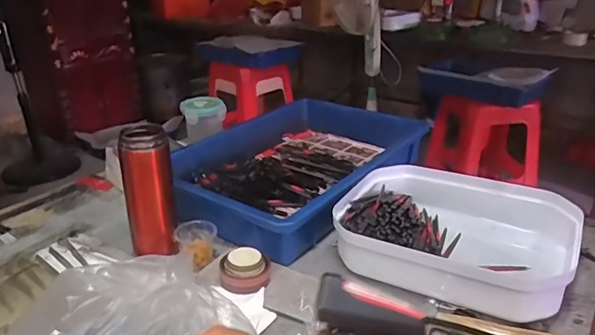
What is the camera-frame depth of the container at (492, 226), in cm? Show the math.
Edges: (332, 218), (577, 265)
Actual size across the line of sight ≈ 30.8 cm
Size in the image = √((577 - 332)² + (265 - 218)²) = 249 px
Focal length ≈ 480 px
Depth = focal length × actual size / size in the image = 480 × 30.8 / 249 = 59.4 cm
